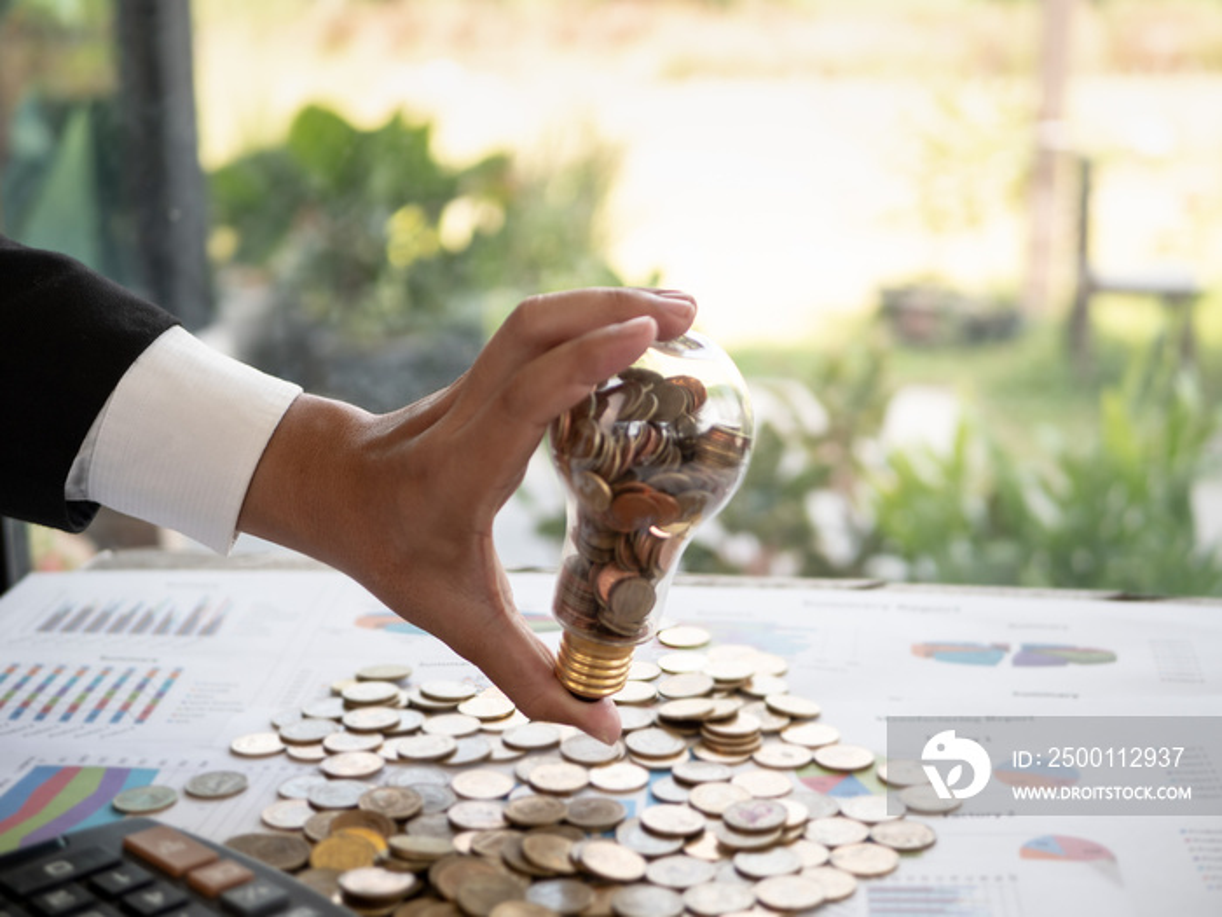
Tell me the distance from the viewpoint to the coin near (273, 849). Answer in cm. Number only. 53.5
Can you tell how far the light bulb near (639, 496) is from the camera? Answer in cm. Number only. 54.5
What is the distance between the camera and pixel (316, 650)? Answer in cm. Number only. 69.3
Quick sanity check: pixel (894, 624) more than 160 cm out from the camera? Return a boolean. False
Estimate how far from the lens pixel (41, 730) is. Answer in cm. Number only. 61.7
